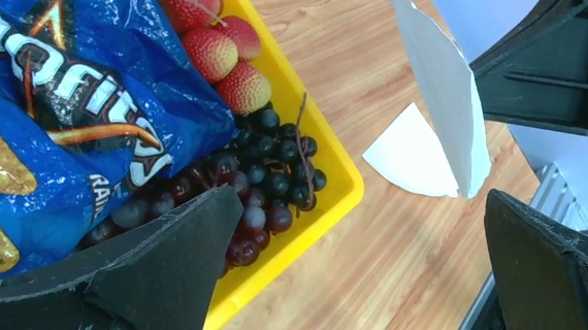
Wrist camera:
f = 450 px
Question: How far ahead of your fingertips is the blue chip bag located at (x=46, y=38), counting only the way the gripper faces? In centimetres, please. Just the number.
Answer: 10

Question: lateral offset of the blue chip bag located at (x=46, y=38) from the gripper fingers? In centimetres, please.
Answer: left: 16

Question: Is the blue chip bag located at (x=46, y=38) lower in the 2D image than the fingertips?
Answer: no

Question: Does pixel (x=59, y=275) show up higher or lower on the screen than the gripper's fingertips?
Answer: lower

